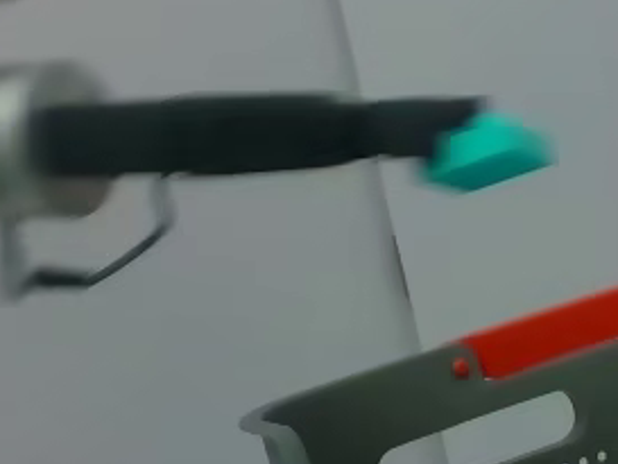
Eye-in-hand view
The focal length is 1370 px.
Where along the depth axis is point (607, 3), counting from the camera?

about 73.6 cm

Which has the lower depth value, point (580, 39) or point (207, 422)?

point (580, 39)

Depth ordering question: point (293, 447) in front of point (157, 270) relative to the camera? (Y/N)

Y

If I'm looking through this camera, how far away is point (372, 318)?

about 96.6 cm

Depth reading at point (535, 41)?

about 79.0 cm

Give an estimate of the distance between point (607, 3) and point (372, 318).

about 31.4 cm

